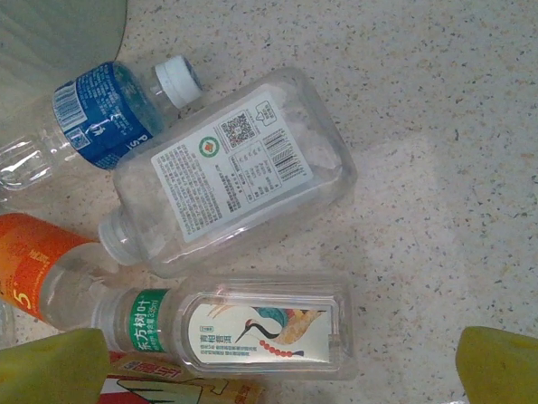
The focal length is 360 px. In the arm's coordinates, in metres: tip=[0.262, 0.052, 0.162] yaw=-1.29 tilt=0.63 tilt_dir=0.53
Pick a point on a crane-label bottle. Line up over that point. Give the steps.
Crane-label bottle: pixel (260, 335)
Spot straight below the gripper: (311, 307)
Error right in the picture ≈ -0.027 m
Error up in the picture ≈ -0.015 m
Picture right, in the arm's axes = (cos(yaw), sin(yaw)) = (cos(-1.29), sin(-1.29)) = (0.277, -0.961)
Picture up, in the arm's axes = (-sin(yaw), cos(yaw)) = (0.961, 0.277)
Move = error right × picture right + error up × picture up = -0.027 × (0.277, -0.961) + (-0.015) × (0.961, 0.277) = (-0.022, 0.022) m
Target = tip + move = (0.262, 0.052) + (-0.022, 0.022) = (0.240, 0.074) m
Distance to move = √((-0.022)² + 0.022²) = 0.031 m
Already lined up (within 0.02 m)? 0.031 ≥ 0.02, so no
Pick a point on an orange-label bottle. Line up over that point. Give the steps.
Orange-label bottle: pixel (16, 264)
Spot straight below the gripper: (311, 307)
Error right in the picture ≈ -0.178 m
Error up in the picture ≈ 0.022 m
Picture right, in the arm's axes = (cos(yaw), sin(yaw)) = (cos(-1.29), sin(-1.29)) = (0.277, -0.961)
Picture up, in the arm's axes = (-sin(yaw), cos(yaw)) = (0.961, 0.277)
Move = error right × picture right + error up × picture up = -0.178 × (0.277, -0.961) + 0.022 × (0.961, 0.277) = (-0.028, 0.177) m
Target = tip + move = (0.262, 0.052) + (-0.028, 0.177) = (0.234, 0.229) m
Distance to move = √((-0.028)² + 0.177²) = 0.179 m
Already lined up (within 0.02 m)? 0.179 ≥ 0.02, so no
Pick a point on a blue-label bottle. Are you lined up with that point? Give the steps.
Blue-label bottle: pixel (93, 115)
Spot straight below the gripper: (311, 307)
Error right in the picture ≈ -0.134 m
Error up in the picture ≈ 0.114 m
Picture right, in the arm's axes = (cos(yaw), sin(yaw)) = (cos(-1.29), sin(-1.29)) = (0.277, -0.961)
Picture up, in the arm's axes = (-sin(yaw), cos(yaw)) = (0.961, 0.277)
Move = error right × picture right + error up × picture up = -0.134 × (0.277, -0.961) + 0.114 × (0.961, 0.277) = (0.072, 0.160) m
Target = tip + move = (0.262, 0.052) + (0.072, 0.160) = (0.334, 0.212) m
Distance to move = √(0.072² + 0.160²) = 0.175 m
Lined up (within 0.02 m)? 0.175 ≥ 0.02, so no
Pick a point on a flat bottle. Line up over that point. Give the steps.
Flat bottle: pixel (229, 174)
Spot straight below the gripper: (311, 307)
Error right in the picture ≈ -0.048 m
Error up in the picture ≈ 0.075 m
Picture right, in the arm's axes = (cos(yaw), sin(yaw)) = (cos(-1.29), sin(-1.29)) = (0.277, -0.961)
Picture up, in the arm's axes = (-sin(yaw), cos(yaw)) = (0.961, 0.277)
Move = error right × picture right + error up × picture up = -0.048 × (0.277, -0.961) + 0.075 × (0.961, 0.277) = (0.059, 0.067) m
Target = tip + move = (0.262, 0.052) + (0.059, 0.067) = (0.321, 0.119) m
Distance to move = √(0.059² + 0.067²) = 0.089 m
Already lined up (within 0.02 m)? 0.089 ≥ 0.02, so no
